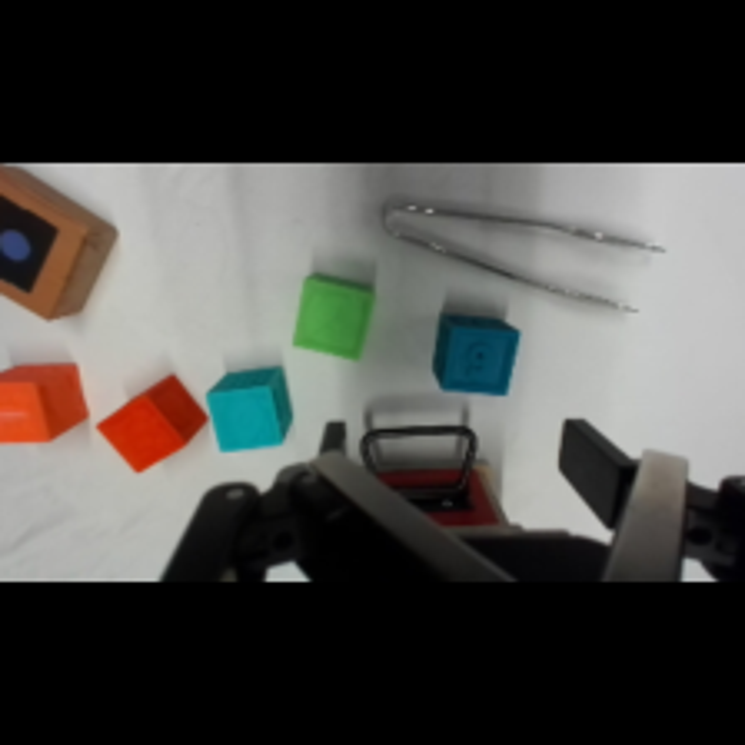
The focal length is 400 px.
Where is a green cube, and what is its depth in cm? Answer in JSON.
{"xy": [334, 314], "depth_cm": 31.7}
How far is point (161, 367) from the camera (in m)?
0.379
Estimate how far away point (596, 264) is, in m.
0.353
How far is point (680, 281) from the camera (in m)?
0.359
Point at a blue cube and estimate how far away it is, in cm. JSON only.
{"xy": [477, 354], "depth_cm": 32.6}
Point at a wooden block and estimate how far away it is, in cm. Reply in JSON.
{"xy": [41, 247], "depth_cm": 31.0}
